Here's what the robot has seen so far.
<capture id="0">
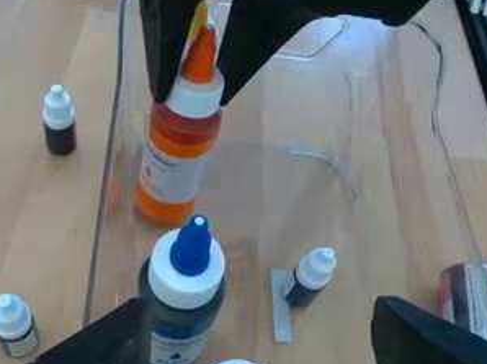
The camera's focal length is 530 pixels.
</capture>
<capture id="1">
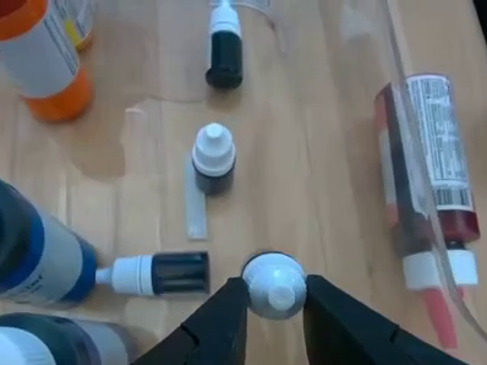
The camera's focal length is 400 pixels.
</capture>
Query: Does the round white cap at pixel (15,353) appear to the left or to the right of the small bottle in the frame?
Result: left
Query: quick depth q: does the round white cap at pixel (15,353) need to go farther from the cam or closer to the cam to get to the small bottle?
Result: farther
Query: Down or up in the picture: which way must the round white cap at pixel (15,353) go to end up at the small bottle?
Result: up
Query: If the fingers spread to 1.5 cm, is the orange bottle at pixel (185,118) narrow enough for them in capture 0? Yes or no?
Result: no
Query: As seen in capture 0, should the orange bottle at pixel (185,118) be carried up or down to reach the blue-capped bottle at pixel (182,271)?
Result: down
